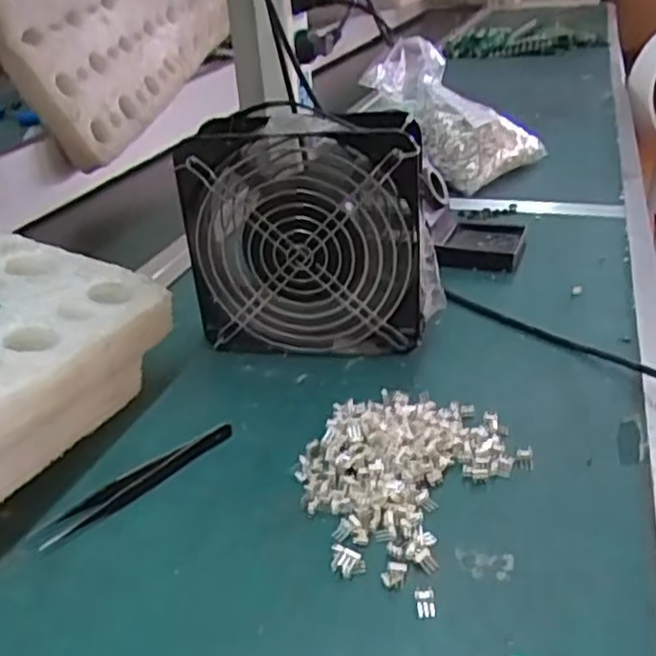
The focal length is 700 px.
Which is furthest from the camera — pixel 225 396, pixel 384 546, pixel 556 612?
pixel 225 396

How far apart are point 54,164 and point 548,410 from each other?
59.8 centimetres

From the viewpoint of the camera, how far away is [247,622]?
29.7 centimetres

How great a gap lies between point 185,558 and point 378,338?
197 mm

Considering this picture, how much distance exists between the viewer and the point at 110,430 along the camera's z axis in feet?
1.37

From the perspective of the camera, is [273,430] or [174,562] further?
[273,430]

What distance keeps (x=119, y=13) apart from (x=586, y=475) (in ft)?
2.50

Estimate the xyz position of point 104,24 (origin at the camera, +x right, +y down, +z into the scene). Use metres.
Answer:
(-0.261, -0.355, 0.818)

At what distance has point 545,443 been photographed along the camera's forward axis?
0.38 m

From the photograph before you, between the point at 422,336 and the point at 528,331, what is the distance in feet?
0.26

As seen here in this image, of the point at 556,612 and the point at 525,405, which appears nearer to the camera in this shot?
the point at 556,612

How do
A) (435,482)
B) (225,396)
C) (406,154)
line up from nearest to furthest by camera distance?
(435,482) → (406,154) → (225,396)

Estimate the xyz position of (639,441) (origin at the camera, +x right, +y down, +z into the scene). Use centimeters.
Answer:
(17.0, 6.2, 38.2)

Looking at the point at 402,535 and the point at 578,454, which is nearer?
the point at 402,535

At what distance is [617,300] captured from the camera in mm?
527

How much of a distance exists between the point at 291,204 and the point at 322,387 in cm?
11.7

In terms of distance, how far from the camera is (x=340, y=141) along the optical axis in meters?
0.40

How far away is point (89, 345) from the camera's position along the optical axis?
1.208 ft

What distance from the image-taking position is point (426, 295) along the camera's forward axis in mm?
458

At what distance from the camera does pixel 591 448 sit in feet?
1.24

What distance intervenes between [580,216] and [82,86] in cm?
55.0

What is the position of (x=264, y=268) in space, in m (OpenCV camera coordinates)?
(-0.041, -0.038, 0.449)

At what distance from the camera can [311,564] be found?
1.046 feet
